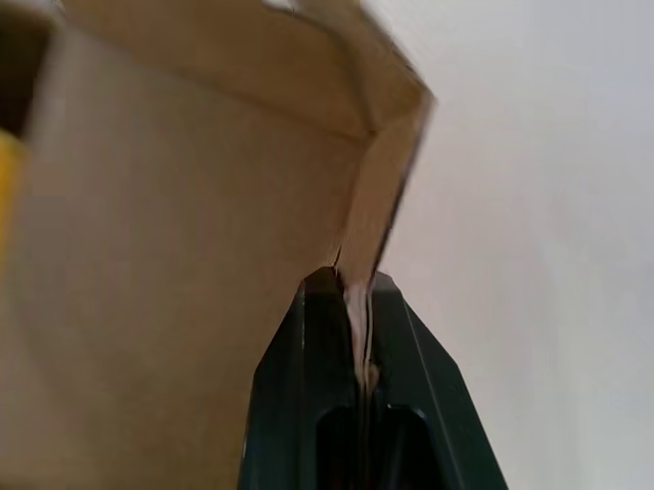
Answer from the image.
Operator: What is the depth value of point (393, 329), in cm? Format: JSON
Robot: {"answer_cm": 6.8}
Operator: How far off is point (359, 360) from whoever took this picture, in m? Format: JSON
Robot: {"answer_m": 0.066}
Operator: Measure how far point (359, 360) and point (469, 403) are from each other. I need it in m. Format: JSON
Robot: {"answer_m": 0.018}
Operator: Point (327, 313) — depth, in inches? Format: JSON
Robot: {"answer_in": 2.8}
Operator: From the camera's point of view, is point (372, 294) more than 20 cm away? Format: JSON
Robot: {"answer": false}
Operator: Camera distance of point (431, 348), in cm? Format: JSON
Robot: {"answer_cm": 6.7}
